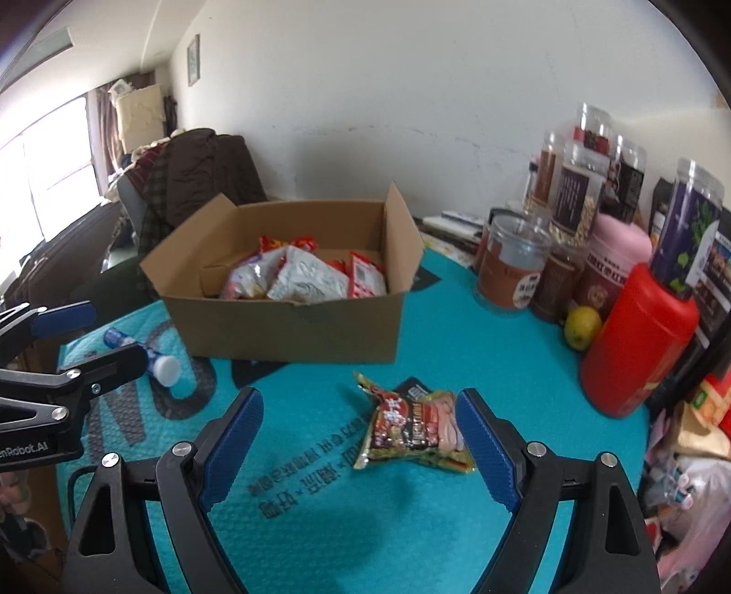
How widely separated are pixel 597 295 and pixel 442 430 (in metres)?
0.28

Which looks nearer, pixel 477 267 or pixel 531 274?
pixel 531 274

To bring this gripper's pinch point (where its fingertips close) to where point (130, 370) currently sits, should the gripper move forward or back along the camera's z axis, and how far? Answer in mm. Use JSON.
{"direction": "back", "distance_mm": 26}

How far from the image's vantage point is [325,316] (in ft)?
0.75

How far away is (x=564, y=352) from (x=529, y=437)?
14.3cm

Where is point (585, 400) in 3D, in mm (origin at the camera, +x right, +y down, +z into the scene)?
(252, 99, 230)

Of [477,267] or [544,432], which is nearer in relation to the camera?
[544,432]

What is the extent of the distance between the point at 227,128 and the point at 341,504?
62.97 inches

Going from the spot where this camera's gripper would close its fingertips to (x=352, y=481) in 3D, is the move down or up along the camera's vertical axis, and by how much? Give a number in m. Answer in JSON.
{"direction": "down", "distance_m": 0.094}

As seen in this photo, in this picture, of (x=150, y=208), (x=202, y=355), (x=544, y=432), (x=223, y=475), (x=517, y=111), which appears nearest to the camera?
(x=223, y=475)

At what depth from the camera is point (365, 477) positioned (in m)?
0.19

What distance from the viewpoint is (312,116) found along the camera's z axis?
0.69m

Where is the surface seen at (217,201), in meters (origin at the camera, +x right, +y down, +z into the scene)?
(-0.210, -0.163, 0.353)

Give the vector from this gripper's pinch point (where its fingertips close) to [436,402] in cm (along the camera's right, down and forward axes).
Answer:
(5.5, 3.1, 6.7)

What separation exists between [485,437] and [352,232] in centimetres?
39.2

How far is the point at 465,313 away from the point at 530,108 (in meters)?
0.38

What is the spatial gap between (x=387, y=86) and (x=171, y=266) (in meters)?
0.58

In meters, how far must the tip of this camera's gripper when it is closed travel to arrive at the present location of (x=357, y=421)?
0.12

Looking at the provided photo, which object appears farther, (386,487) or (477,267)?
(477,267)

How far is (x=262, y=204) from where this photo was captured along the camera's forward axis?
39.7 cm

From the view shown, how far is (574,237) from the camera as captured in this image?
250mm

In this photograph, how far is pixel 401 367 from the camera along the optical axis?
27.7 cm

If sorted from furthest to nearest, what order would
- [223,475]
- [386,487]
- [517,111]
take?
[517,111] > [386,487] > [223,475]

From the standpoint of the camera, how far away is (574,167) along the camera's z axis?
0.21m

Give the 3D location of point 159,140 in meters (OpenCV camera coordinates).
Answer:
(-1.703, -1.446, 1.585)

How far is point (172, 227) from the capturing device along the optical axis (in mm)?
650

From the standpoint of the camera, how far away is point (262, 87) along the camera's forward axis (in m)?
0.78
